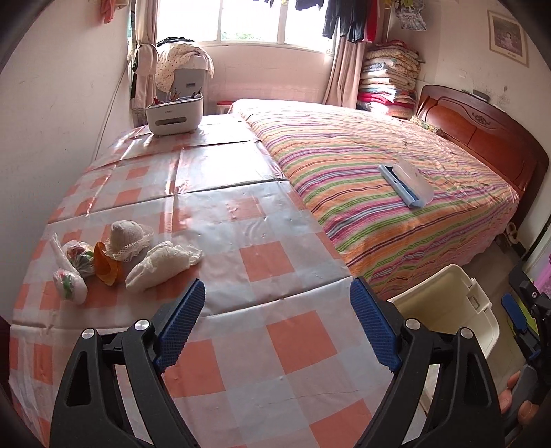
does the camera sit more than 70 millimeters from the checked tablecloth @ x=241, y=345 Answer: Yes
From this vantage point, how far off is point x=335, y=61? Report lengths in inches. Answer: 80.2 inches
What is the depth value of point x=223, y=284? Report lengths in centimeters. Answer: 23.2 centimeters
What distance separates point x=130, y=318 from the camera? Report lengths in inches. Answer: 7.0 inches
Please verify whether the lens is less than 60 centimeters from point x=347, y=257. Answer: Yes
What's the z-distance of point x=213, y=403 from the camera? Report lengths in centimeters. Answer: 13.1 centimeters
